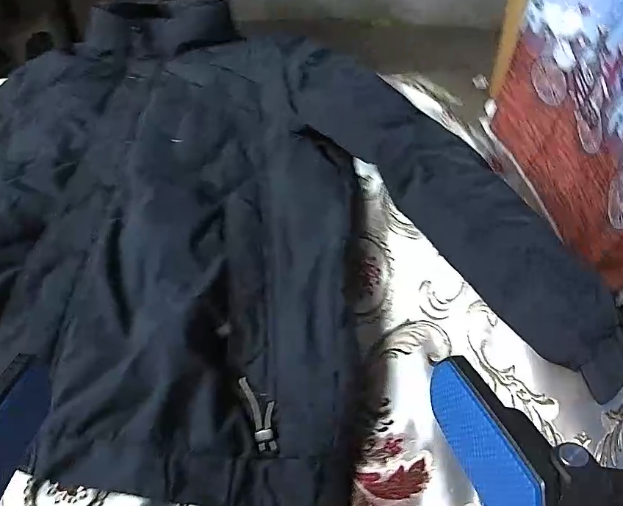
The nearer to the camera, of point (x=484, y=57) and point (x=394, y=131), is point (x=394, y=131).
The photo places point (x=258, y=230) at a depth of 0.403 meters.
Point (x=455, y=196) appears at a camera distance of 0.355 meters.
